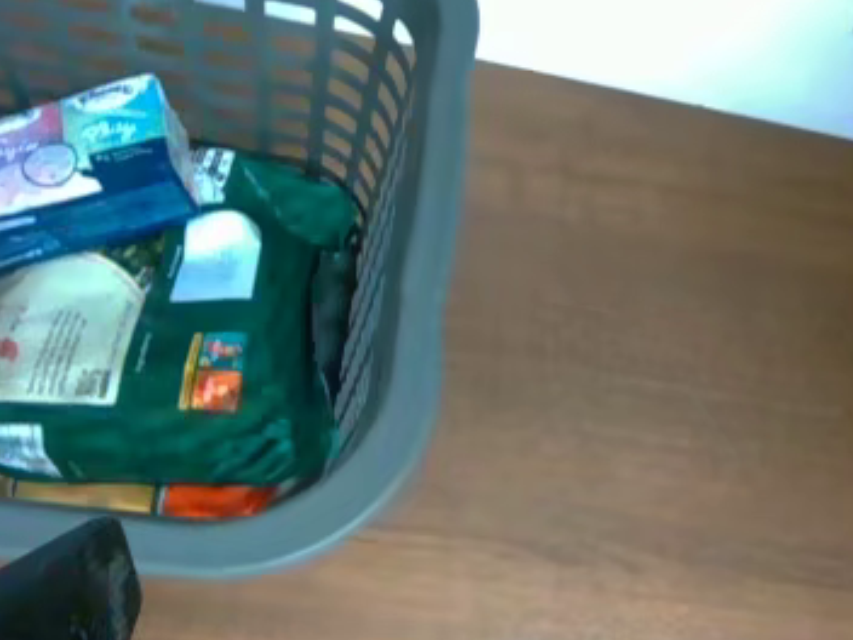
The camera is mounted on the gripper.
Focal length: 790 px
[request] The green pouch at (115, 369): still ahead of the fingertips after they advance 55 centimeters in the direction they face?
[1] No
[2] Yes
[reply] [1] No
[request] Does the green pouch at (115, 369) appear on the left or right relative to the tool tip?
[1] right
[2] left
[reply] [2] left
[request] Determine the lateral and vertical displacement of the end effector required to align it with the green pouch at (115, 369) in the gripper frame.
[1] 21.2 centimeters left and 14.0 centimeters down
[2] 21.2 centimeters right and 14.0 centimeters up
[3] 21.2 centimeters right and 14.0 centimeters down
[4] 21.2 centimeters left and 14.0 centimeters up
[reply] [1] 21.2 centimeters left and 14.0 centimeters down
